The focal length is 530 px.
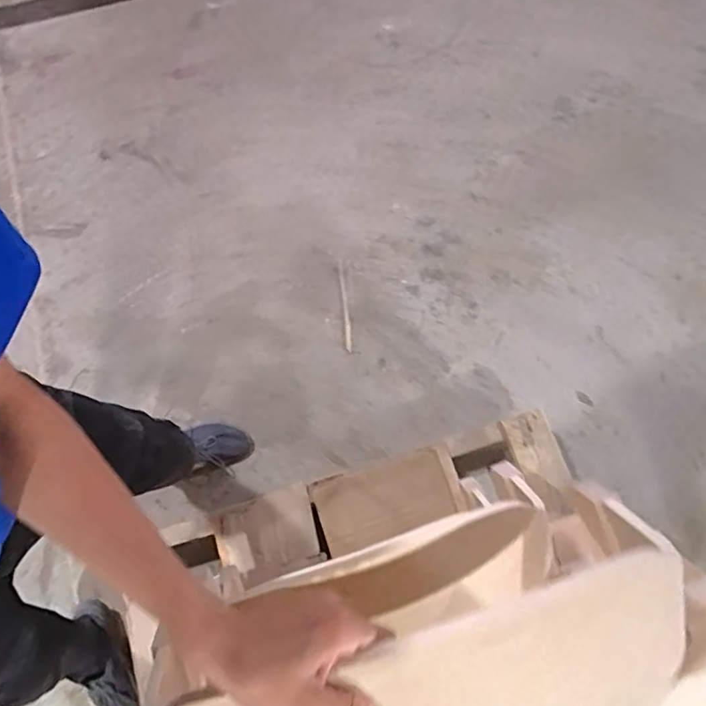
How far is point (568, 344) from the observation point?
1.408 meters

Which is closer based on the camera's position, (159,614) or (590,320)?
(159,614)

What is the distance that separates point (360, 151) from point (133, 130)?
68.0 centimetres

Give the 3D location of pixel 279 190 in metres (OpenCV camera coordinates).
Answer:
(-0.213, -0.473, 1.520)

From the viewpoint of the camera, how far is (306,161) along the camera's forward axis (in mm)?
1542

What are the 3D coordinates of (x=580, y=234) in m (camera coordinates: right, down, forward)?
(0.604, -0.317, 1.439)

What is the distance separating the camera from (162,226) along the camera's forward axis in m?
1.458

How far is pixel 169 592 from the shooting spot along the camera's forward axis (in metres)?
0.330

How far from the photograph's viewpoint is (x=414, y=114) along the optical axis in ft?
4.947

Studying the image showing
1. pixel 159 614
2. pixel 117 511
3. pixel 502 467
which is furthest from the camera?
pixel 502 467

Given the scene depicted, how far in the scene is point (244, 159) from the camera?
155.0cm

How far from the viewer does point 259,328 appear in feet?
4.523

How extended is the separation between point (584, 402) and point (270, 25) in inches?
57.75

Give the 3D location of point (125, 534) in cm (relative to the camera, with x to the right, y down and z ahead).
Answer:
(-15.1, 12.0, 34.7)

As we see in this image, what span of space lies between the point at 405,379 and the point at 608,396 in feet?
1.675

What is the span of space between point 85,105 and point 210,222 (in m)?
0.587

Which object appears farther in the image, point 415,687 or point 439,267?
point 439,267

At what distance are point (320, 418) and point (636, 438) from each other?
31.03 inches

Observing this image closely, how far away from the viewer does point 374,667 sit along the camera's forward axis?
1.137 ft

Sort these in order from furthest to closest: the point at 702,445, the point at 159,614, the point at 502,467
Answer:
the point at 702,445
the point at 502,467
the point at 159,614

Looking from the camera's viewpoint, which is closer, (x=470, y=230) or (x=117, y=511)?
(x=117, y=511)

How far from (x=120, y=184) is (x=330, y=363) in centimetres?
81.7

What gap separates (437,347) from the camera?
1394 mm
